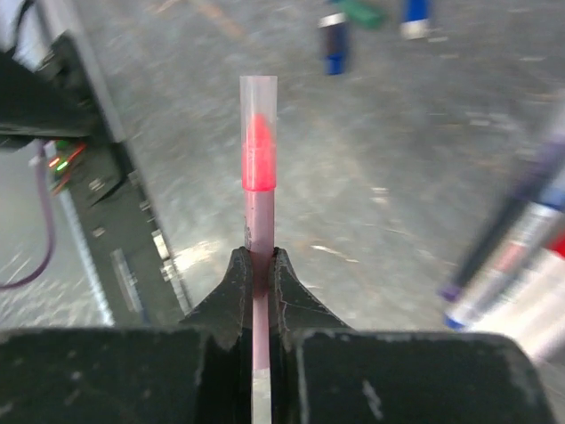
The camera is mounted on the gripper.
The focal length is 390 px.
Operator: Give the range difference of the point at [282, 118] relative to the point at [73, 124]. Answer in inches. Round it. Answer in a sentence.
Robot: Along the optical axis, the point at [282, 118] is offset behind the point at [73, 124] by 7 inches.
Operator: When you look at this picture and think about how far things are from the camera, which would you say is nearer, the point at [144, 94] or the point at [83, 307]? Answer in a sentence.
Robot: When the point at [144, 94] and the point at [83, 307] are compared by distance to the camera, the closer is the point at [144, 94].
Operator: Compare the point at [141, 66] with the point at [393, 168]: which one is closer to the camera? Answer in a sentence.
Robot: Of the two, the point at [141, 66] and the point at [393, 168], the one nearest the camera is the point at [393, 168].
